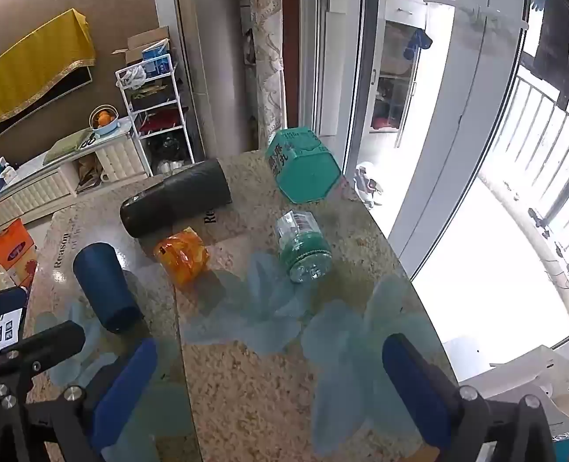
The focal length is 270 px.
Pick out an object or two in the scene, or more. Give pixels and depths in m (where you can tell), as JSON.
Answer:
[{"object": "green-labelled clear cup", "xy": [303, 246]}, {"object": "black cup", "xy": [176, 204], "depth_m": 0.390}, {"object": "teal hexagonal box", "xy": [303, 171], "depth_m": 0.415}, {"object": "orange clear cup", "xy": [182, 257]}]

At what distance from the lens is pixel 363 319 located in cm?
32.9

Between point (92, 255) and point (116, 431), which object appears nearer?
point (116, 431)

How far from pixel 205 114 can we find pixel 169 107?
355 mm

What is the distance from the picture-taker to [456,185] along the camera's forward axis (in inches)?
22.91

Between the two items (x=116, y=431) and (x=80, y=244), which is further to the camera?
(x=80, y=244)

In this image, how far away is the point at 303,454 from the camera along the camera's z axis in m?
0.219

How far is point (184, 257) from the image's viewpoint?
1.036 feet

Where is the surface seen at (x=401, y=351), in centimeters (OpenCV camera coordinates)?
(4.7, 4.6, 9.1)

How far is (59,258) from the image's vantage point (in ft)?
1.283

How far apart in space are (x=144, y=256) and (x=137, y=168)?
1525mm

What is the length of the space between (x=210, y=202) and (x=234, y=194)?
74 mm

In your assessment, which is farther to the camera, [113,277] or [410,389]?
[113,277]

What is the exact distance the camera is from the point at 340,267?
0.381 meters

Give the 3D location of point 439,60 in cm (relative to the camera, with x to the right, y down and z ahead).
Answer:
(118.2, -133.3, 149.6)

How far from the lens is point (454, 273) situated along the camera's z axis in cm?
78.3

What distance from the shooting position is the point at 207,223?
0.436 meters

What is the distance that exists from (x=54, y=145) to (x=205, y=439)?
2142mm
